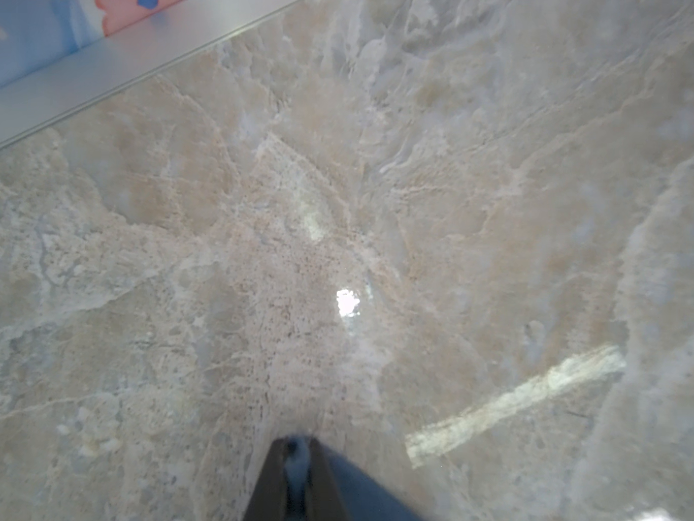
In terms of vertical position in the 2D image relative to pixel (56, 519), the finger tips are further up.
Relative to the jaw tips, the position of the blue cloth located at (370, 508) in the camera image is lower.
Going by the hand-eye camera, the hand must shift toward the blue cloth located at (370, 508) down.
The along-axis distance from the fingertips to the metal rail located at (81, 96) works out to 0.066 m.
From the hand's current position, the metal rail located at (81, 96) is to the left.
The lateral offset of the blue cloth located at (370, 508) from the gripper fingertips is 0.021 m to the right.
